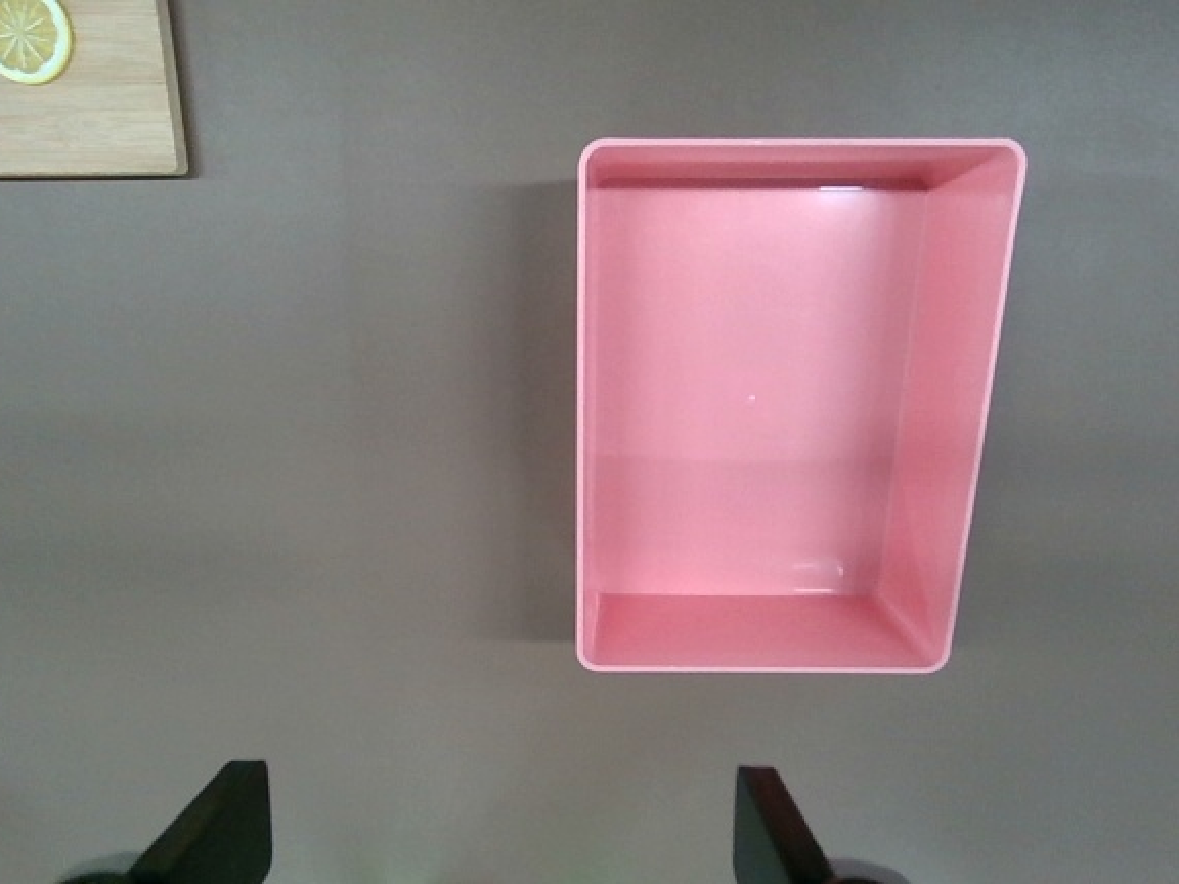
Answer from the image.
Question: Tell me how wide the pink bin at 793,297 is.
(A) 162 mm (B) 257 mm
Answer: (B) 257 mm

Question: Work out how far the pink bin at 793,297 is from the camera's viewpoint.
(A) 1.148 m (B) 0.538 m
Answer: (B) 0.538 m

